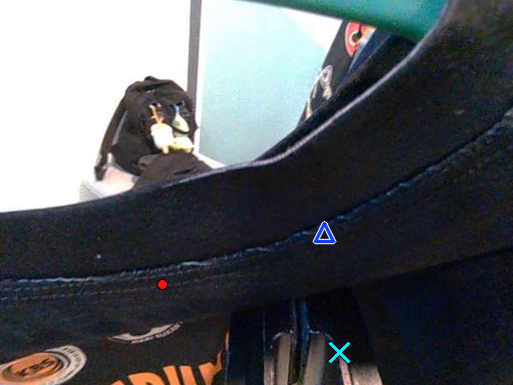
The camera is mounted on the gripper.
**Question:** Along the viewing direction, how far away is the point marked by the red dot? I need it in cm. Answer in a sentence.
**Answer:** The point marked by the red dot is at a depth of 6.5 cm.

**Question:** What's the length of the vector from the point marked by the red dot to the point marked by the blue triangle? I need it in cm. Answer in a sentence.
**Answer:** A straight line from the point marked by the red dot to the point marked by the blue triangle would be 3.3 cm long.

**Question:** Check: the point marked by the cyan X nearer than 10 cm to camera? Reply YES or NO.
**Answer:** YES

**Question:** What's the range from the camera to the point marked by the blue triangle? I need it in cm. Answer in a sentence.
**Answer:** The distance between the camera and the point marked by the blue triangle comes out to 6.2 cm.

